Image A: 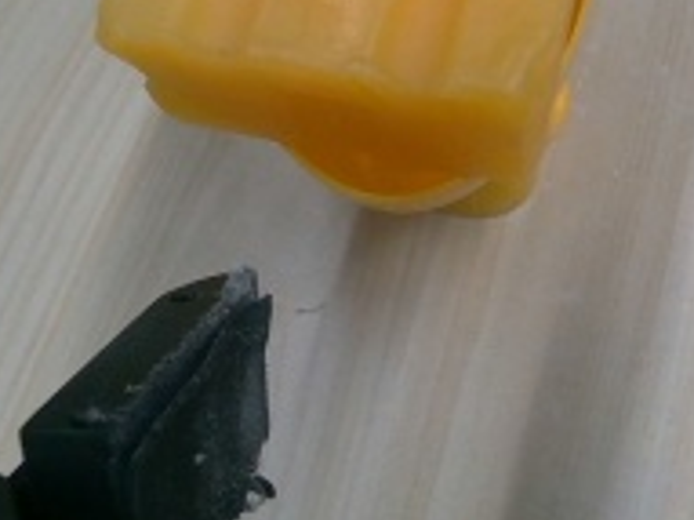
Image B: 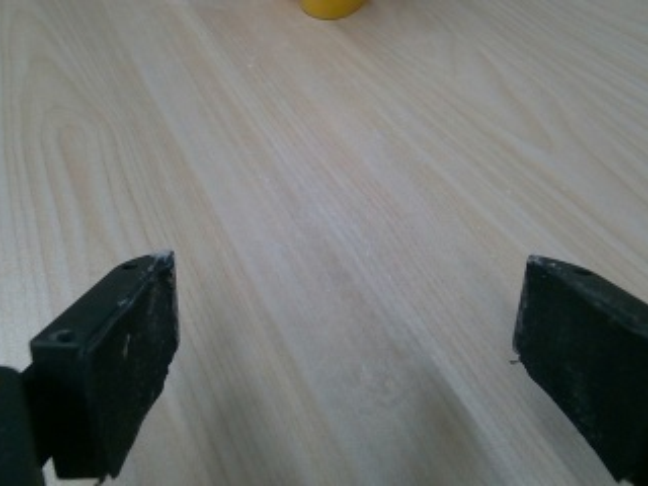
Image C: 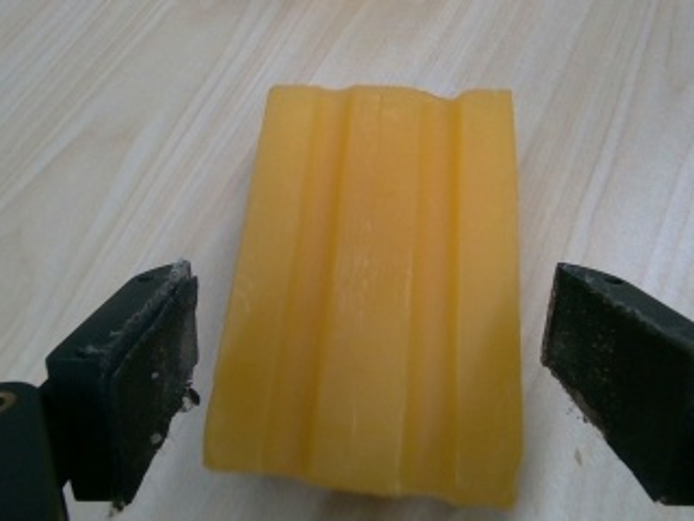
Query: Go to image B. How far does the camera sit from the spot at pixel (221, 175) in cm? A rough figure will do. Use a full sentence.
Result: The depth of the spot at pixel (221, 175) is 16 centimetres.
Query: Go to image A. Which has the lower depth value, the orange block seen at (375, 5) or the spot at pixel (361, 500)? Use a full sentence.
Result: Between the spot at pixel (361, 500) and the orange block seen at (375, 5), the nearer to the camera turns out to be the orange block seen at (375, 5).
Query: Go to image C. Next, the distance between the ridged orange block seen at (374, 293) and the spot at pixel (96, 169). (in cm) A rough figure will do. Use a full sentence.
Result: Going straight from the ridged orange block seen at (374, 293) to the spot at pixel (96, 169) covers 12 centimetres.
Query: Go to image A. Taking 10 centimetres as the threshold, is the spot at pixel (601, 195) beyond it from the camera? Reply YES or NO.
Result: YES
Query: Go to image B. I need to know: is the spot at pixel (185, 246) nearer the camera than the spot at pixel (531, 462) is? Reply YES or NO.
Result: NO
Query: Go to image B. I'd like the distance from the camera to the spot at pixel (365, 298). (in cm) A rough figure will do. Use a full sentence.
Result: Along the camera's viewing axis, the spot at pixel (365, 298) is 13 centimetres out.
